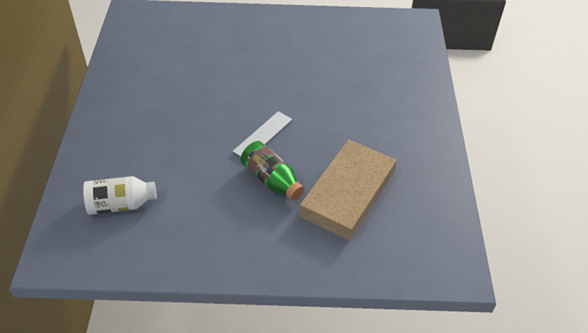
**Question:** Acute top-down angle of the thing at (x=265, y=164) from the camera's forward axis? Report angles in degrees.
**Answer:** 43

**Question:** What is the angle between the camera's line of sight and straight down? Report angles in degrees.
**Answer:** 41

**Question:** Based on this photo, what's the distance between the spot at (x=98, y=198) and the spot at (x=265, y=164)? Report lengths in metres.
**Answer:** 0.285

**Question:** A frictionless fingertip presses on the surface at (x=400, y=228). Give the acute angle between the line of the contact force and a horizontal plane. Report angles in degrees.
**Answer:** 90

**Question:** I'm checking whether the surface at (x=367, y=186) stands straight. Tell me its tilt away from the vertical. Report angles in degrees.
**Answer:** 90

